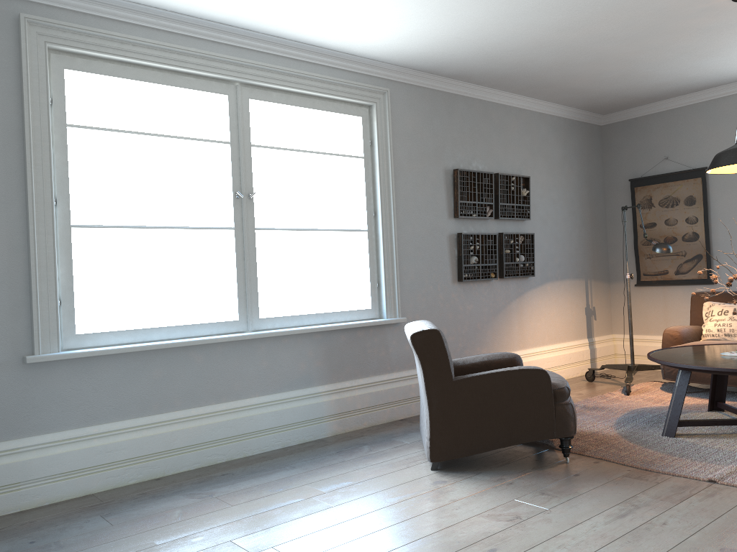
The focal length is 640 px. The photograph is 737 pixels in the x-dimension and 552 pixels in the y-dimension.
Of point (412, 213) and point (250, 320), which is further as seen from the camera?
point (412, 213)

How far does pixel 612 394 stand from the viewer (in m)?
5.23

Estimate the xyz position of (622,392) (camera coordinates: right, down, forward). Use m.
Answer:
(2.13, 1.01, 5.35)

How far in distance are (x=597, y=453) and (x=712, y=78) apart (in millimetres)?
3900

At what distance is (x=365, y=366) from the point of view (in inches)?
187

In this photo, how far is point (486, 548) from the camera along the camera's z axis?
2511mm

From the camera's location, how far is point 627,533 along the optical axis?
2.58m

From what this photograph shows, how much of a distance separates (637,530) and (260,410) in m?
2.37

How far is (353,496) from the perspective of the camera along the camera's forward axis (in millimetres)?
3192

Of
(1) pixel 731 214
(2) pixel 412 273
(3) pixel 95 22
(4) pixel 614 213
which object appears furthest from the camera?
(4) pixel 614 213

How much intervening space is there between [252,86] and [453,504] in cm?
293

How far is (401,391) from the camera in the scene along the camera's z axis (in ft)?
16.1

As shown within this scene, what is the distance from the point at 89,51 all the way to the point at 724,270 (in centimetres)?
569

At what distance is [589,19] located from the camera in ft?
13.9

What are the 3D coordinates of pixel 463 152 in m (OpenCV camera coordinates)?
(0.82, -1.04, 5.54)

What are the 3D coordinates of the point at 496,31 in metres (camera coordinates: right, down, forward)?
(0.88, -1.65, 4.38)

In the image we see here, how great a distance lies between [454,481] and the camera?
334 centimetres

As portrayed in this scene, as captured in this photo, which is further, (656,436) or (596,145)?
(596,145)

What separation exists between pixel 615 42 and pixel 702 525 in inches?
136

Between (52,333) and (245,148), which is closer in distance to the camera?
(52,333)

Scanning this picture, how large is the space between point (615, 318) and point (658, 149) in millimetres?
1842

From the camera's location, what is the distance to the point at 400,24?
164 inches

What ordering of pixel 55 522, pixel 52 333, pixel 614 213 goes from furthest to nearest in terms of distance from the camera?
pixel 614 213 → pixel 52 333 → pixel 55 522
